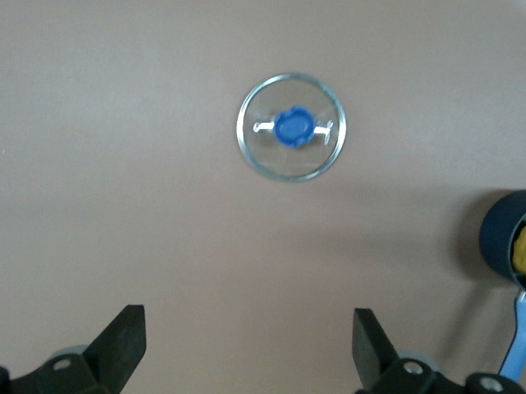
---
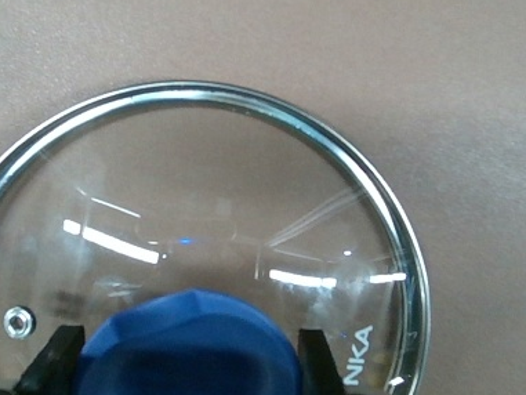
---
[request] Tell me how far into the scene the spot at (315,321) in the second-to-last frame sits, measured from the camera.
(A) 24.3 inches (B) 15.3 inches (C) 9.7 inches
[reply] A
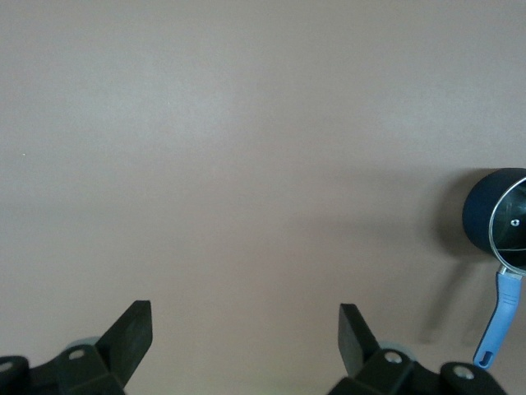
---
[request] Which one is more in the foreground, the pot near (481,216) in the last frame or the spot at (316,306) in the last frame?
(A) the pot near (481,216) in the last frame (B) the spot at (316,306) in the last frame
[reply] A
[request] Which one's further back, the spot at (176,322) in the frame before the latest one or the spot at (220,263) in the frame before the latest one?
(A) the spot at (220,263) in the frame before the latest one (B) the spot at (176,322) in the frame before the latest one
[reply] A
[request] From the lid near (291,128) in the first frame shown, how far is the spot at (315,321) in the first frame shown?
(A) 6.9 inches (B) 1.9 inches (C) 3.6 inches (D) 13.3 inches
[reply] D
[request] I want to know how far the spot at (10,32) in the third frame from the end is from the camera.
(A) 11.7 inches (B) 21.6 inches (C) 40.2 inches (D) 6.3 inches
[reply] B
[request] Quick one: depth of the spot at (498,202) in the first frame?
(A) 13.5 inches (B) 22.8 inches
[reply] B
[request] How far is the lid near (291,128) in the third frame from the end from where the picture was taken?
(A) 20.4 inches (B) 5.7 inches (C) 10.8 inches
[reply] A
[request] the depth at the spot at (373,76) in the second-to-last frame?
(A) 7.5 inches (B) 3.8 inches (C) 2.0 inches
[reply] A
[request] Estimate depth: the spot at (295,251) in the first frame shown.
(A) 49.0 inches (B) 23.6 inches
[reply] B
